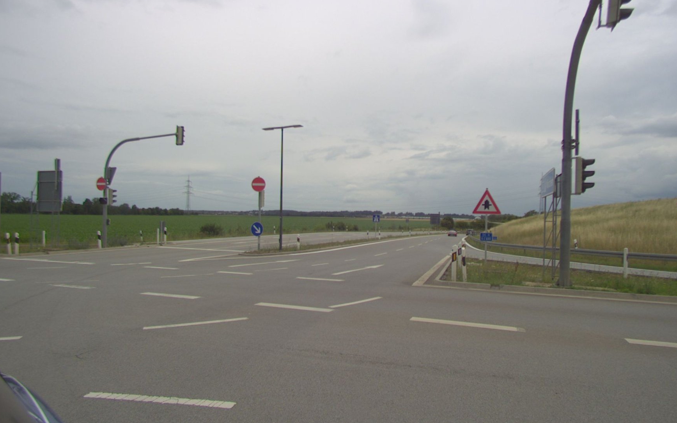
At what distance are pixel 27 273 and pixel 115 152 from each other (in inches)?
500

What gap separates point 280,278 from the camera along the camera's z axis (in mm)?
11370

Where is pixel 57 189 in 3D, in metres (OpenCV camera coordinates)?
(-16.21, -1.21, 22.76)

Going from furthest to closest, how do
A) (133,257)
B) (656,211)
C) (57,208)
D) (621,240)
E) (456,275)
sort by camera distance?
(656,211)
(621,240)
(57,208)
(133,257)
(456,275)

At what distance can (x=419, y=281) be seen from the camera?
11.2 m

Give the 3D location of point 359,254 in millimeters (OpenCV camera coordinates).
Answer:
(1279, 2553, 23781)

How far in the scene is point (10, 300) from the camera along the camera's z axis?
753 cm

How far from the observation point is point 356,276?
12.0 m

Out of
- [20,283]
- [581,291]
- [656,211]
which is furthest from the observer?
[656,211]

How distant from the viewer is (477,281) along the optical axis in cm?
1099

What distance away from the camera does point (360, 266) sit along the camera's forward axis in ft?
52.4

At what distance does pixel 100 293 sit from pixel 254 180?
40.8 ft

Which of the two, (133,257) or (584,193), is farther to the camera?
(133,257)

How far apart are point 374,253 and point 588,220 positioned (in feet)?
116

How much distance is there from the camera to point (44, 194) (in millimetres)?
23239

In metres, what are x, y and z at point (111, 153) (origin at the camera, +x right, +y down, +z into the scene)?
(-13.17, -3.28, 22.88)

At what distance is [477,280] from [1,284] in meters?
12.0

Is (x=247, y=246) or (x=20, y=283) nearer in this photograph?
(x=20, y=283)

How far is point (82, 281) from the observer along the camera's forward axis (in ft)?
33.6

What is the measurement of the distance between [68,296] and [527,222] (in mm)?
76481

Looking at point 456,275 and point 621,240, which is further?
point 621,240

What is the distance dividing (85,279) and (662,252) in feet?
93.6

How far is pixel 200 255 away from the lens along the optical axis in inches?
794
